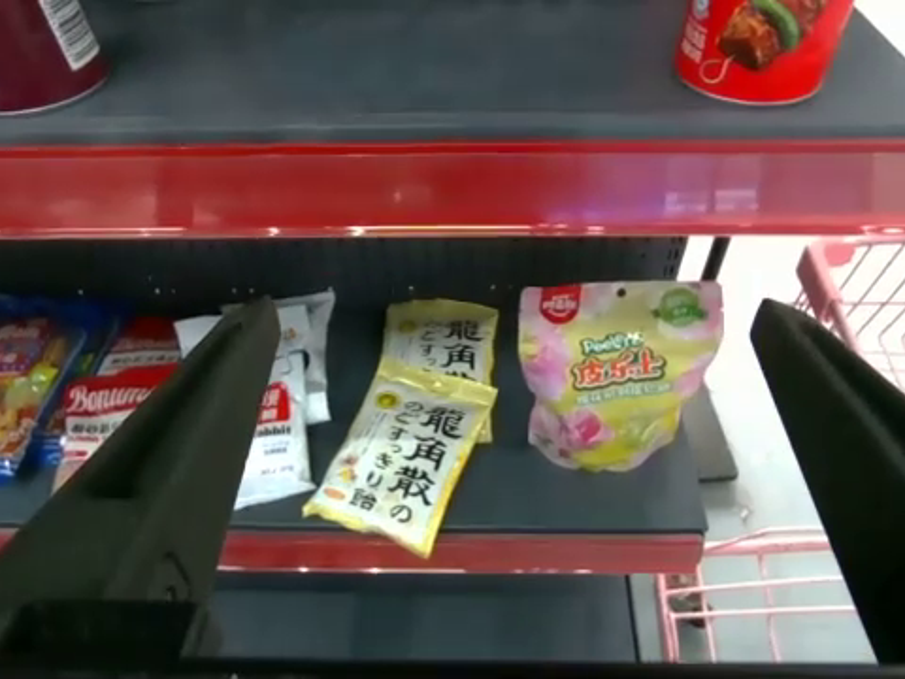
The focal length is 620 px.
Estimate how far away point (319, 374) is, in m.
0.683
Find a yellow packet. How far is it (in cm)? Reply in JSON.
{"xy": [402, 444], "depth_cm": 61.6}
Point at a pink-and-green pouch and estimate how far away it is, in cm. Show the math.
Position in the image: (621, 368)
Edges: (523, 375), (704, 375)
Size in pixels = 704 - 523 = 181 px
Physical size ≈ 15.8 cm
Depth = focal length * physical size / size in pixels = 620 * 15.8 / 181 = 54.1 cm
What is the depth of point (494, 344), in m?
0.721
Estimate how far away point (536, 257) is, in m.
0.704
